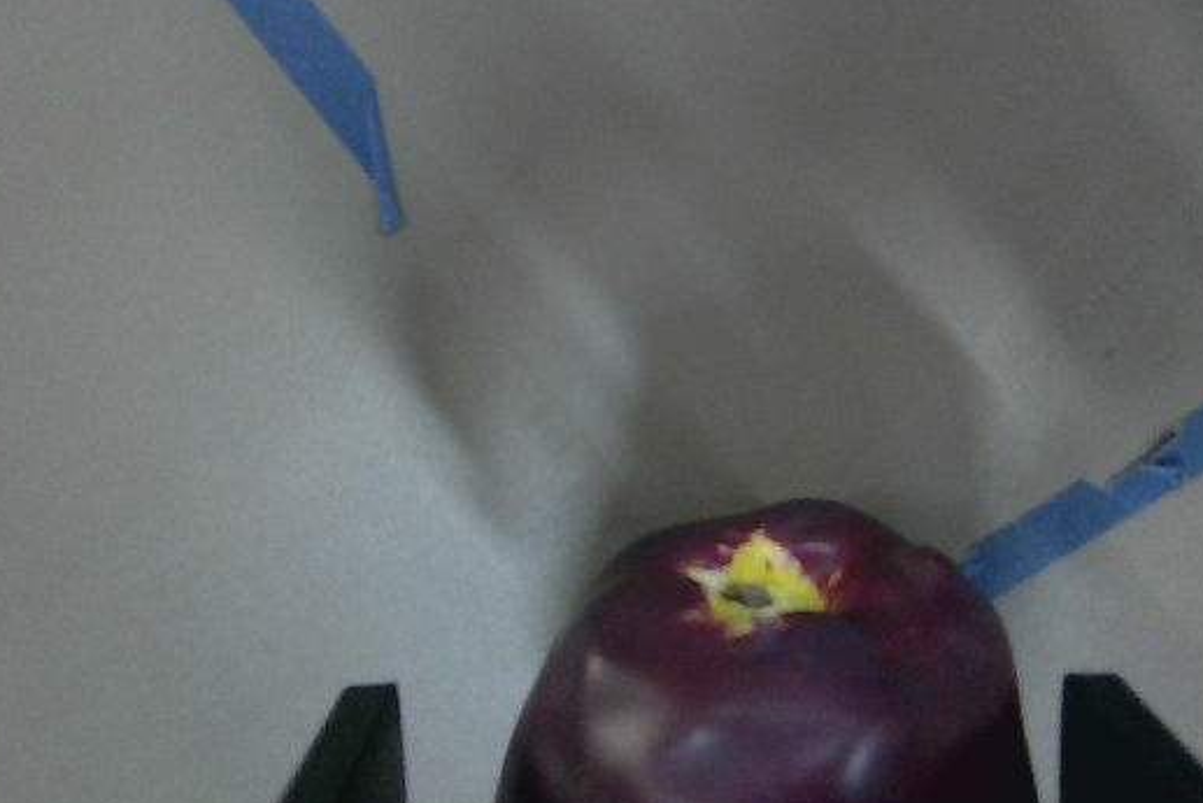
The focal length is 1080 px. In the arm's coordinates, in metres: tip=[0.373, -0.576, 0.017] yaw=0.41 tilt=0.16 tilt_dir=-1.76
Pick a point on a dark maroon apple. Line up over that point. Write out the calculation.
Dark maroon apple: at (776, 692)
Where the gripper would land: (726, 711)
Gap right in the picture ≈ 0.007 m
Gap up in the picture ≈ 0.018 m
Picture right, in the arm's axes = (cos(yaw), sin(yaw)) = (cos(0.41), sin(0.41)) = (0.917, 0.399)
Picture up, in the arm's axes = (-sin(yaw), cos(yaw)) = (-0.399, 0.917)
Move = gap right * picture right + gap up * picture up = 0.007 * (0.917, 0.399) + 0.018 * (-0.399, 0.917) = (-0.001, 0.019) m
Goal = tip + move = (0.373, -0.576) + (-0.001, 0.019) = (0.372, -0.557) m
Distance to move = sqrt((-0.001)^2 + 0.019^2) = 0.019 m
Lined up before moving (within 0.02 m)? 0.019 < 0.02, so yes
